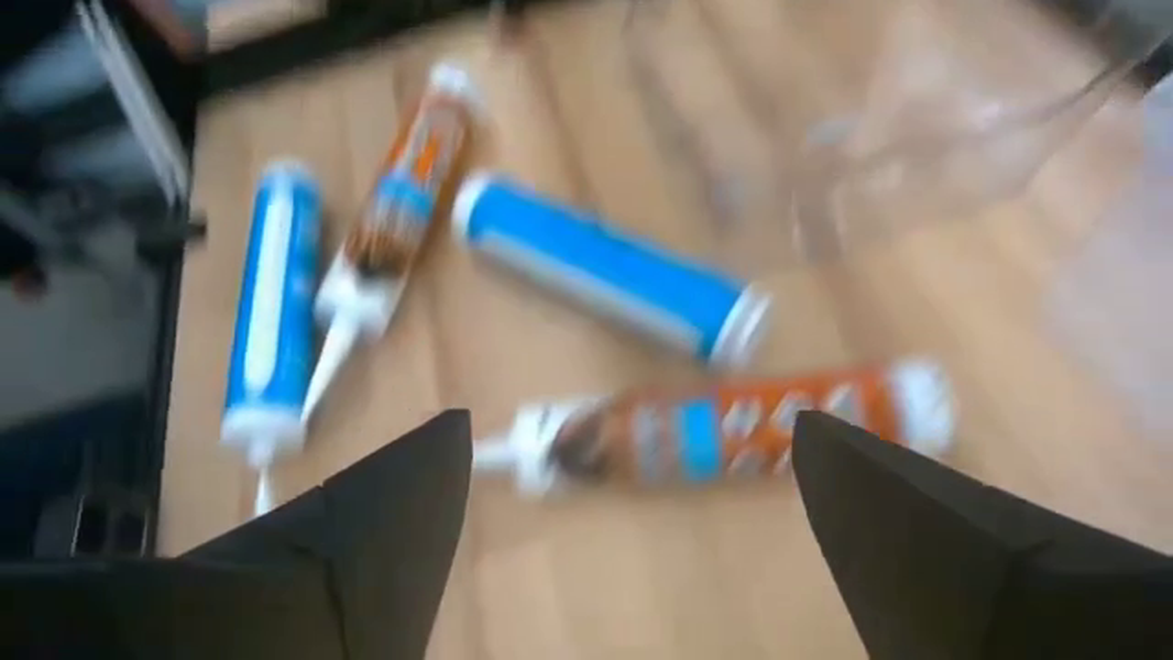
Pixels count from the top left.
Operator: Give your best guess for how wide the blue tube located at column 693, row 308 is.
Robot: About 5.0 cm.
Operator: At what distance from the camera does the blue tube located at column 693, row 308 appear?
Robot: About 33.8 cm.
